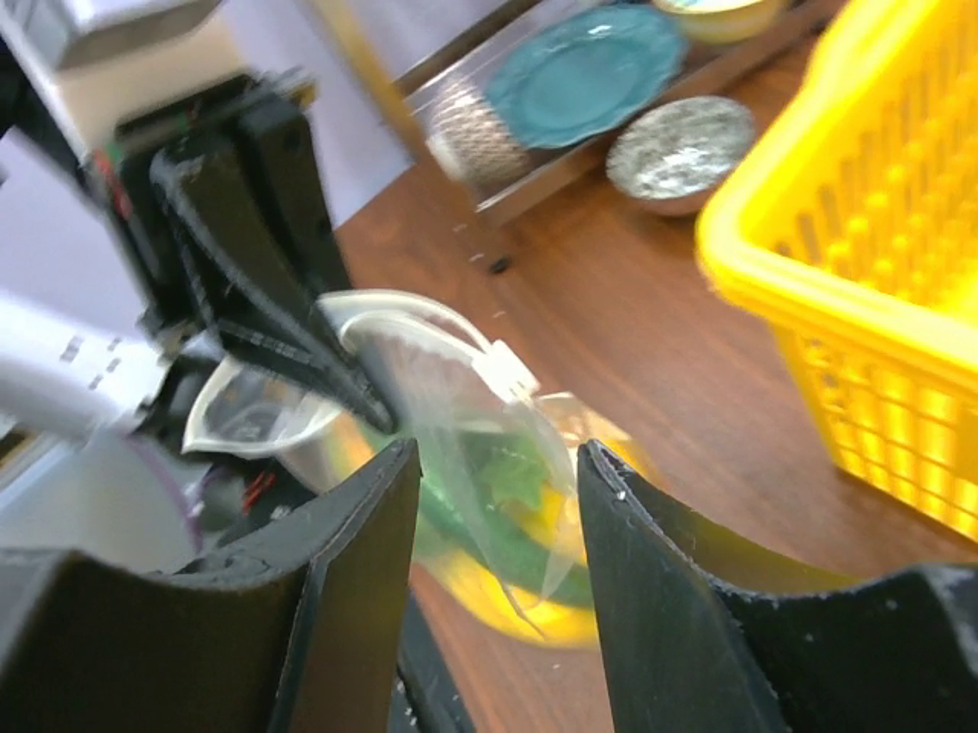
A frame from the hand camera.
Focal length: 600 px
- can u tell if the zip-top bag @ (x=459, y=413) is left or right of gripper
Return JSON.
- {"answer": "left"}
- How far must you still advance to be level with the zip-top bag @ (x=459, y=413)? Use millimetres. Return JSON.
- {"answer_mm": 41}
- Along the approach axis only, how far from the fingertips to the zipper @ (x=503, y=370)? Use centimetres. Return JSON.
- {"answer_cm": 3.5}
